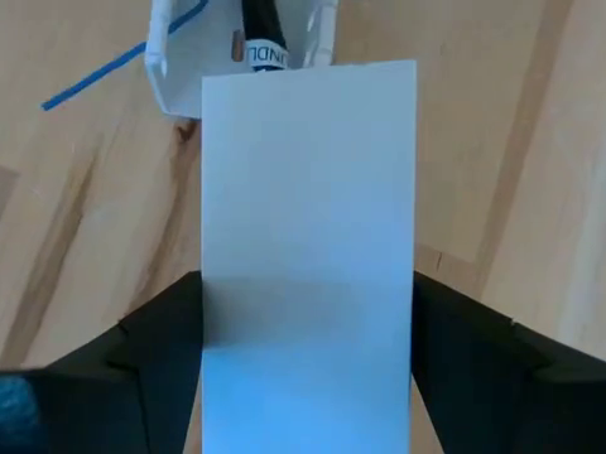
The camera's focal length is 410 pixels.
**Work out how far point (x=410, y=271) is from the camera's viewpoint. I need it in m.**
0.092 m.

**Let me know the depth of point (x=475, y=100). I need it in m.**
0.177 m.

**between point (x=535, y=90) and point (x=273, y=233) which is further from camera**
Point (x=535, y=90).

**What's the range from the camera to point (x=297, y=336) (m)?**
0.092 m.

